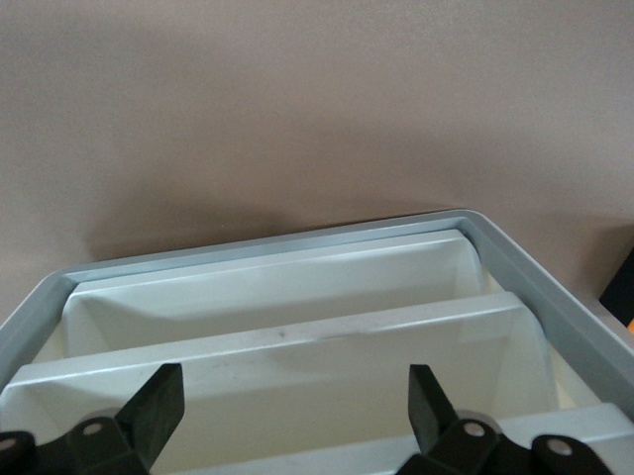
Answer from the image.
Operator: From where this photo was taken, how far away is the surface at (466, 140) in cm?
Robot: 24
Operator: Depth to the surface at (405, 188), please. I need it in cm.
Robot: 25
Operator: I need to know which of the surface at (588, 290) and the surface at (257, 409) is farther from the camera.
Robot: surface at (588, 290)
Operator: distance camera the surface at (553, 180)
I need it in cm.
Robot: 25
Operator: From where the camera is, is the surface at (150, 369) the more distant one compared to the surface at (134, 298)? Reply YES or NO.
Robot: NO
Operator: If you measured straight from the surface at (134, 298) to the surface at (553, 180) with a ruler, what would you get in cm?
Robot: 29
